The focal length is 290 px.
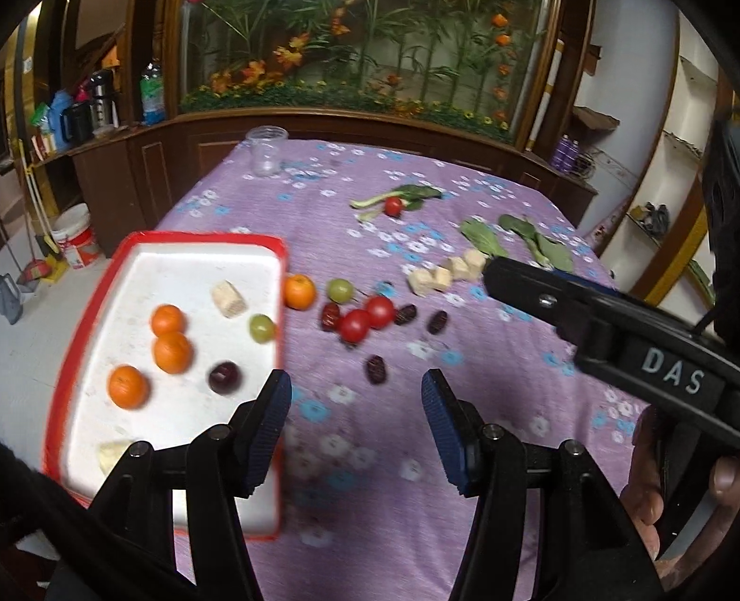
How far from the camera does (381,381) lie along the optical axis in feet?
0.803

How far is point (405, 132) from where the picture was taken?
1206mm

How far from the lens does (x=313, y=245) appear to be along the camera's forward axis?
0.360 meters

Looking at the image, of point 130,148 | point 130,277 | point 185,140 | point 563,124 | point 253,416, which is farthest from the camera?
point 563,124

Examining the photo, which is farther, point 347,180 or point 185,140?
point 185,140

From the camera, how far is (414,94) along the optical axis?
1143mm

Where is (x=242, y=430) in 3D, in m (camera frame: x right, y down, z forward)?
(-0.038, 0.039, 0.076)

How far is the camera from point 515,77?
1055 mm

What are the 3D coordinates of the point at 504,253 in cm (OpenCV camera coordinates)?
(22.3, -7.7, 43.9)

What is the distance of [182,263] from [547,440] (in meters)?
0.443

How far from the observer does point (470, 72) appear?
107.2 centimetres

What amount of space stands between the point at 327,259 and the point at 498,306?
0.733 ft

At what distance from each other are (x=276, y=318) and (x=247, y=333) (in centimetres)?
3.1

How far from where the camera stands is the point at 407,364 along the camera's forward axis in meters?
0.266

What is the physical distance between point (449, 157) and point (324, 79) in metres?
0.728

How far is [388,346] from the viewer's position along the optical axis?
0.911 ft

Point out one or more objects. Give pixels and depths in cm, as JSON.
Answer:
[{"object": "dark wooden cabinet", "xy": [323, 134], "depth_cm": 116.5}, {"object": "purple floral cloth", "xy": [379, 464], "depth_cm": 19.7}]

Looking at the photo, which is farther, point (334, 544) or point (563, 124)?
point (563, 124)
